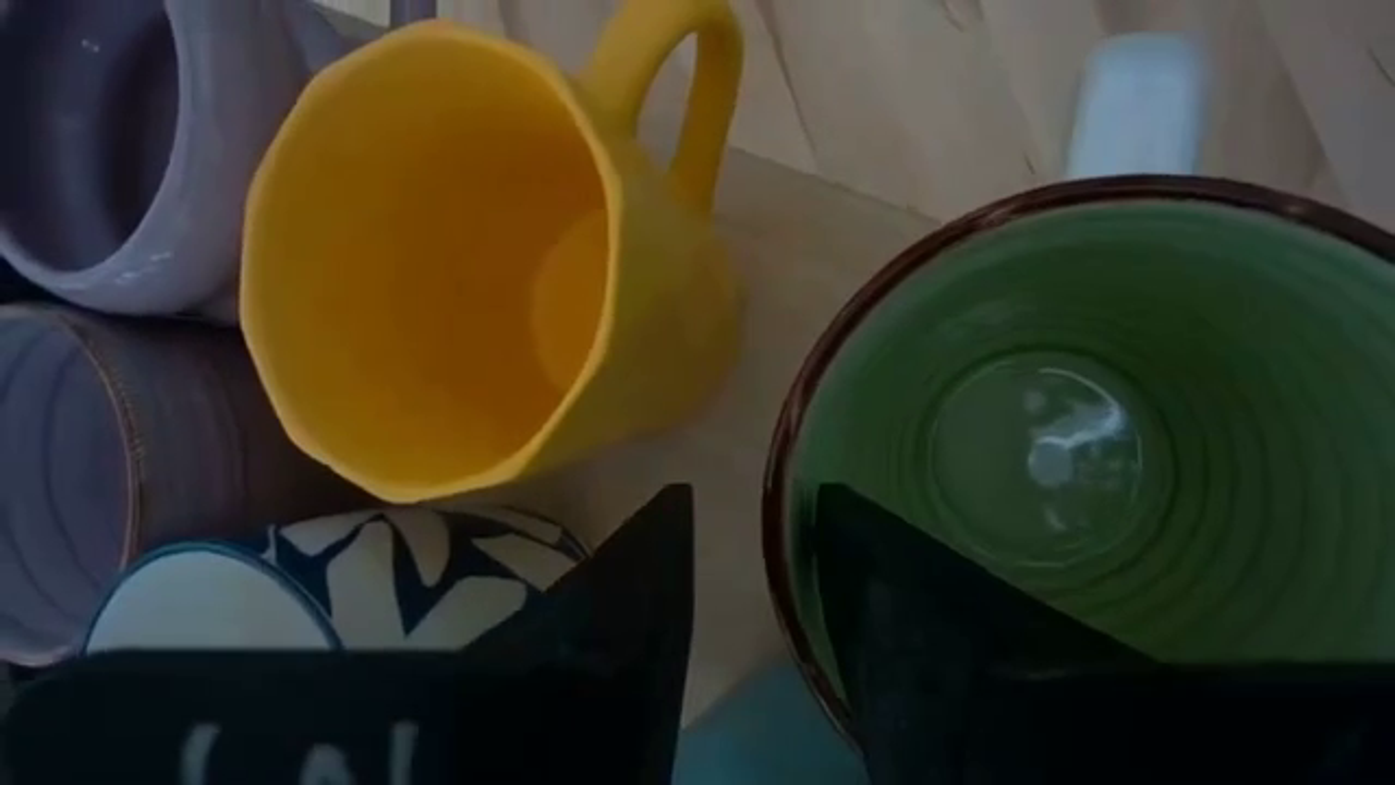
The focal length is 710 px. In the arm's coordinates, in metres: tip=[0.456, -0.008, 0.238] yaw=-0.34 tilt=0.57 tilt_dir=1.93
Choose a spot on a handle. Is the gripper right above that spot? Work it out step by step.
Handle: at (650, 40)
Going straight down, the gripper lands at: (767, 522)
Offset right in the picture ≈ -0.023 m
Offset up in the picture ≈ 0.086 m
Picture right, in the arm's axes = (cos(yaw), sin(yaw)) = (cos(-0.34), sin(-0.34)) = (0.943, -0.333)
Picture up, in the arm's axes = (-sin(yaw), cos(yaw)) = (0.333, 0.943)
Move = offset right × picture right + offset up × picture up = -0.023 × (0.943, -0.333) + 0.086 × (0.333, 0.943) = (0.007, 0.089) m
Target = tip + move = (0.456, -0.008) + (0.007, 0.089) = (0.463, 0.081) m
Length of the move = √(0.007² + 0.089²) = 0.089 m
Lined up (within 0.02 m)? 0.089 ≥ 0.02, so no
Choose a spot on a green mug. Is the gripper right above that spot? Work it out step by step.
Green mug: at (1097, 382)
Going straight down, the gripper lands at: (767, 522)
Offset right in the picture ≈ 0.053 m
Offset up in the picture ≈ 0.024 m
Picture right, in the arm's axes = (cos(yaw), sin(yaw)) = (cos(-0.34), sin(-0.34)) = (0.943, -0.333)
Picture up, in the arm's axes = (-sin(yaw), cos(yaw)) = (0.333, 0.943)
Move = offset right × picture right + offset up × picture up = 0.053 × (0.943, -0.333) + 0.024 × (0.333, 0.943) = (0.058, 0.005) m
Target = tip + move = (0.456, -0.008) + (0.058, 0.005) = (0.514, -0.003) m
Length of the move = √(0.058² + 0.005²) = 0.058 m
Lined up (within 0.02 m)? 0.058 ≥ 0.02, so no
